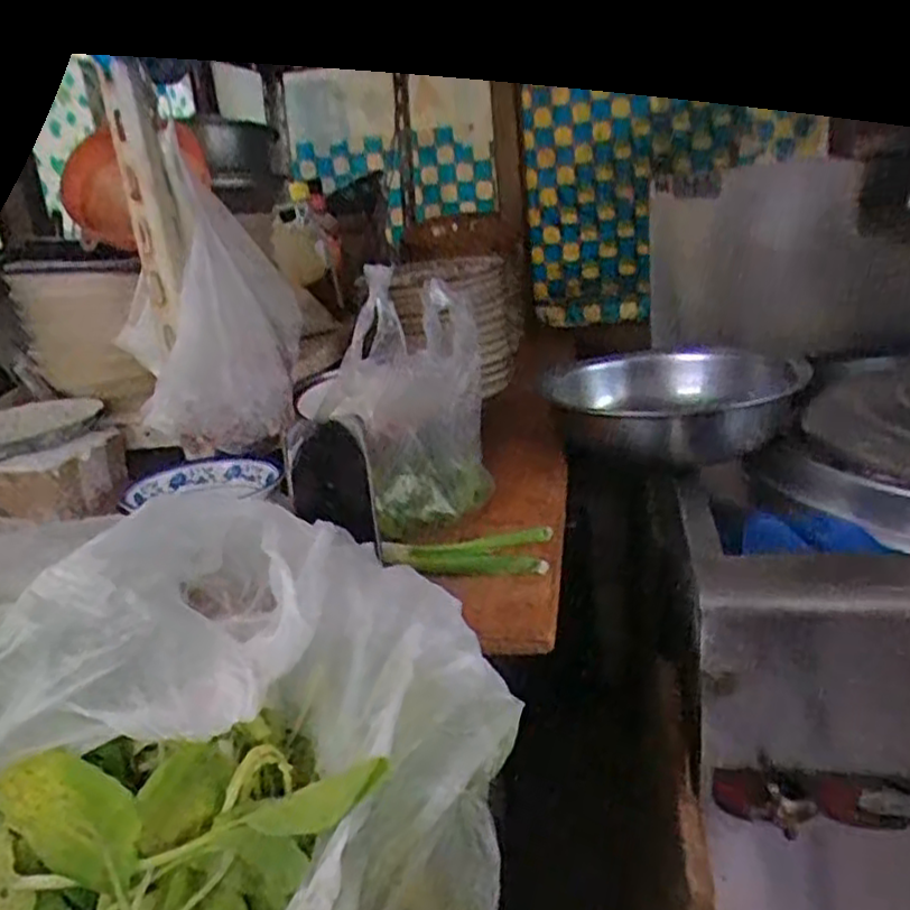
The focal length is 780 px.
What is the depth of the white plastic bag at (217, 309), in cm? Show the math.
Opposite edges: (175, 137), (143, 420)
True span ≈ 28.0 cm
Apparent span = √((175 - 143)² + (420 - 137)²) = 285 px
Distance = focal length · true span / apparent span = 780 · 28.0 / 285 = 76.6 cm
